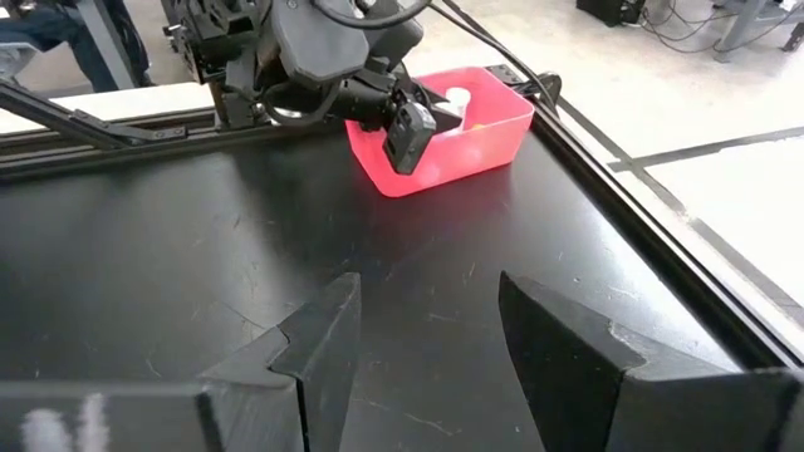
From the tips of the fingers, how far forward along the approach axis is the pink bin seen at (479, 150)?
0.334 meters

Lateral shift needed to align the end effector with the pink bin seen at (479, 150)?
right by 0.072 meters

